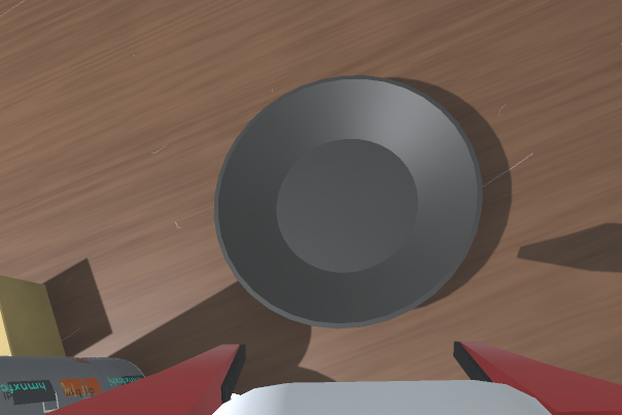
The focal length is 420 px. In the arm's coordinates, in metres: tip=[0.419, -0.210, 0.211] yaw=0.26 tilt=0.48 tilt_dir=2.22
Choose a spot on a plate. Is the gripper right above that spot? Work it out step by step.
Plate: at (348, 202)
Going straight down, the gripper lands at: (375, 355)
Error right in the picture ≈ -0.014 m
Error up in the picture ≈ 0.100 m
Picture right, in the arm's axes = (cos(yaw), sin(yaw)) = (cos(0.26), sin(0.26)) = (0.966, 0.257)
Picture up, in the arm's axes = (-sin(yaw), cos(yaw)) = (-0.257, 0.966)
Move = error right · picture right + error up · picture up = -0.014 · (0.966, 0.257) + 0.100 · (-0.257, 0.966) = (-0.039, 0.093) m
Target = tip + move = (0.419, -0.210) + (-0.039, 0.093) = (0.380, -0.117) m
Distance to move = √((-0.039)² + 0.093²) = 0.101 m
Lined up (within 0.02 m)? 0.101 ≥ 0.02, so no
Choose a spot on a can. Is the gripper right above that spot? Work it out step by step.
Can: at (43, 394)
Going straight down, the gripper lands at: (375, 355)
Error right in the picture ≈ -0.148 m
Error up in the picture ≈ -0.017 m
Picture right, in the arm's axes = (cos(yaw), sin(yaw)) = (cos(0.26), sin(0.26)) = (0.966, 0.257)
Picture up, in the arm's axes = (-sin(yaw), cos(yaw)) = (-0.257, 0.966)
Move = error right · picture right + error up · picture up = -0.148 · (0.966, 0.257) + (-0.017) · (-0.257, 0.966) = (-0.139, -0.054) m
Target = tip + move = (0.419, -0.210) + (-0.139, -0.054) = (0.280, -0.264) m
Distance to move = √((-0.139)² + (-0.054)²) = 0.149 m
Lined up (within 0.02 m)? 0.149 ≥ 0.02, so no
